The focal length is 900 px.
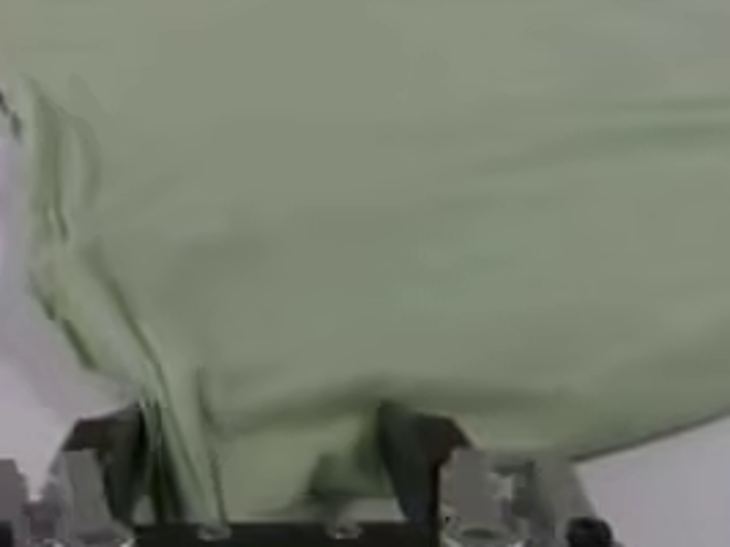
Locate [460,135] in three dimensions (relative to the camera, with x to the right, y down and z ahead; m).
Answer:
(0.035, -0.053, 0.350)

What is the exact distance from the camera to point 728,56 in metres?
0.42

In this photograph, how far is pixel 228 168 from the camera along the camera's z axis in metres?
0.32

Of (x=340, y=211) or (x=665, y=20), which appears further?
(x=665, y=20)

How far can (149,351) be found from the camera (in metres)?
0.24

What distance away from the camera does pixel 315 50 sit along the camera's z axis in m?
0.40

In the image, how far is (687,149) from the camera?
0.35 meters

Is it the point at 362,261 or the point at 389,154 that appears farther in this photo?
the point at 389,154

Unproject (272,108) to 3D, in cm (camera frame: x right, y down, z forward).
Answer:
(-3.8, -6.6, 35.6)

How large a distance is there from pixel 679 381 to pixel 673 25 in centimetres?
25.4

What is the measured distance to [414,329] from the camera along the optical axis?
10.13 inches

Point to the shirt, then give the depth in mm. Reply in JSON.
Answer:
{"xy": [561, 121], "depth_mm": 364}

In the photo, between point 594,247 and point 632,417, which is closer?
point 632,417

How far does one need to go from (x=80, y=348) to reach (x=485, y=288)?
12.0 centimetres

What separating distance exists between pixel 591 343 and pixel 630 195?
0.08 m

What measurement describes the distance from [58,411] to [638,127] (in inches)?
9.69

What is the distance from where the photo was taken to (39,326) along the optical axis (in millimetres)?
248

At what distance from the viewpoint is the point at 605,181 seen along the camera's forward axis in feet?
1.08
